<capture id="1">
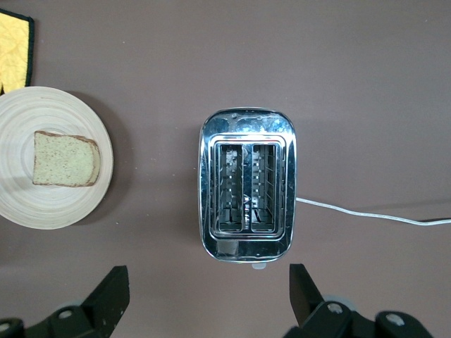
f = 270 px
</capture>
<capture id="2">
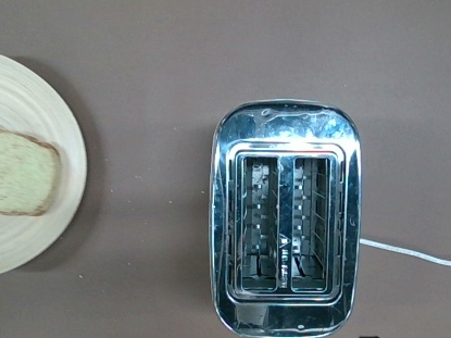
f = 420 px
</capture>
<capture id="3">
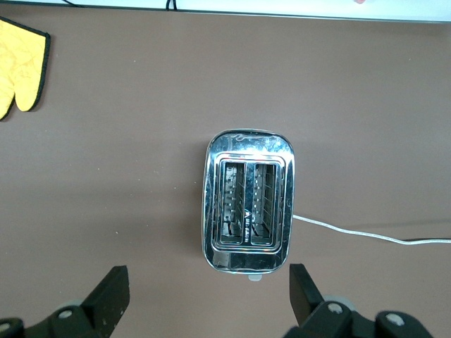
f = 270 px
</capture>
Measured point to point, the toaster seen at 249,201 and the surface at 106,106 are 41.0 centimeters apart.
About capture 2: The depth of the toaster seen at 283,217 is 42.9 centimeters.
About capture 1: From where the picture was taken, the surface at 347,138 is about 60.1 centimeters away.
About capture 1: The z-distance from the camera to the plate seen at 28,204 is 60.1 centimeters.
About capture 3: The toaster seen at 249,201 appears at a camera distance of 46.8 centimeters.
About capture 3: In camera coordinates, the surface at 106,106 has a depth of 62.8 centimeters.
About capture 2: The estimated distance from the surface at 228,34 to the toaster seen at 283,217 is 30.3 centimeters.
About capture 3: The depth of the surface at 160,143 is 63.5 centimeters.
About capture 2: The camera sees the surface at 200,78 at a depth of 61.0 centimeters.
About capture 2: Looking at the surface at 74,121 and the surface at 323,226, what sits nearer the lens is the surface at 323,226.
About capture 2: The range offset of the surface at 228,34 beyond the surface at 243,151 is 18.0 centimeters.
